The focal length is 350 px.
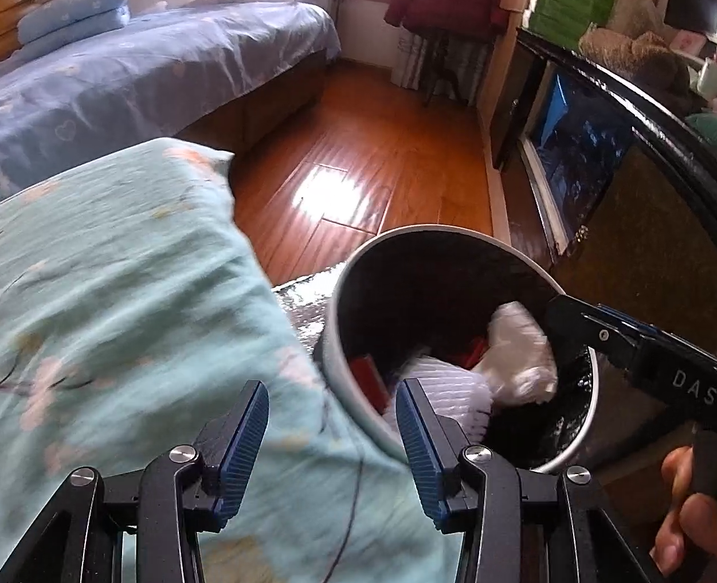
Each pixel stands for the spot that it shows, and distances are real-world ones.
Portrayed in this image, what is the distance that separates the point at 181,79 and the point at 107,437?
0.743 metres

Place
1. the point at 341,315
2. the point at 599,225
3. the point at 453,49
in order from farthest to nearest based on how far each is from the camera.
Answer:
the point at 453,49 > the point at 599,225 > the point at 341,315

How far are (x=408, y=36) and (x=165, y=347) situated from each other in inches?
90.31

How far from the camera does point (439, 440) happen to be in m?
0.086

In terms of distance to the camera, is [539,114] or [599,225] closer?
[599,225]

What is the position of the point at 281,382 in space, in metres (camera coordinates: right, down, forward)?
(-0.034, 0.040, 0.152)

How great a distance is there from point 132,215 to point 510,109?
3.853ft

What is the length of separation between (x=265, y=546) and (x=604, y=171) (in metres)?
0.671

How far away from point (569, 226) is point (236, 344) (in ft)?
2.125

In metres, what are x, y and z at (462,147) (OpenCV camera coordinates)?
(0.496, -0.669, 1.514)

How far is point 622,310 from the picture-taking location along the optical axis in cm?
34.0

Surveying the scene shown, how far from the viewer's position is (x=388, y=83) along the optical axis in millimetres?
2020

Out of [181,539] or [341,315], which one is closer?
[181,539]

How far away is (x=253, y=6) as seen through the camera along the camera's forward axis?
3.345 ft

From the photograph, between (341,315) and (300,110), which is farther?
(300,110)

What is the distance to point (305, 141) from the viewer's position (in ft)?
4.246

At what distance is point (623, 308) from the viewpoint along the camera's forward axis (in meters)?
0.338

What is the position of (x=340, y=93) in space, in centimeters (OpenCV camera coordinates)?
(-8.2, -109.3, 174.2)

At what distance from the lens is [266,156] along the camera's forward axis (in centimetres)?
117.1

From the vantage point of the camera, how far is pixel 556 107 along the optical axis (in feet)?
2.384

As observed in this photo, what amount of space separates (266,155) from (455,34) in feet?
4.333

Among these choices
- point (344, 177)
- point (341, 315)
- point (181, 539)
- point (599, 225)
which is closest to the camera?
point (181, 539)

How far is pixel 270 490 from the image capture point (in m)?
0.120
